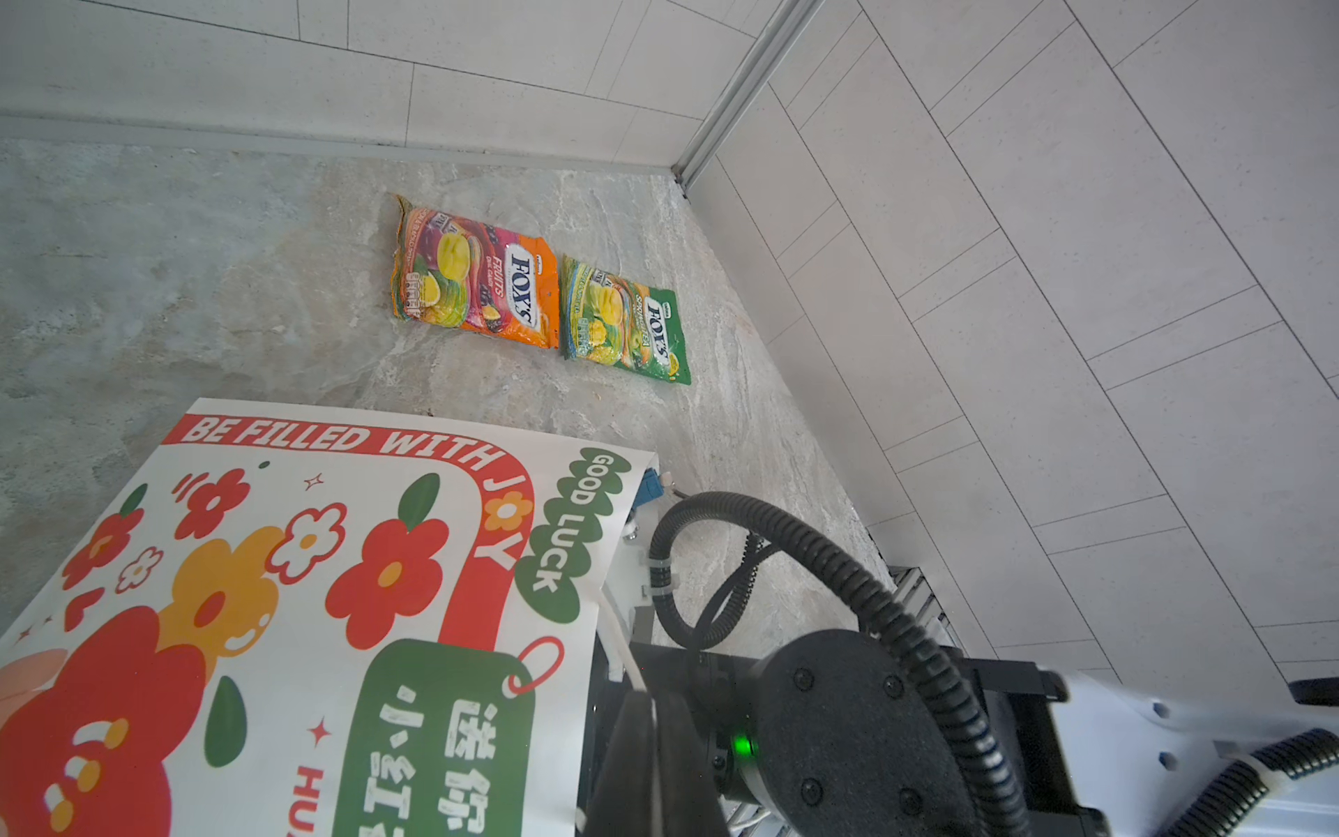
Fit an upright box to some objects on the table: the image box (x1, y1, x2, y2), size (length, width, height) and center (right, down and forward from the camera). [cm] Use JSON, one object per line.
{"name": "orange candy bag", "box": [391, 195, 559, 348], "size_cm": [16.2, 11.7, 3.6], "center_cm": [-19.1, -13.1, 48.1]}
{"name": "green candy bag", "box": [560, 256, 691, 384], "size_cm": [16.6, 11.7, 2.8], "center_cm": [-5.3, -10.9, 58.1]}

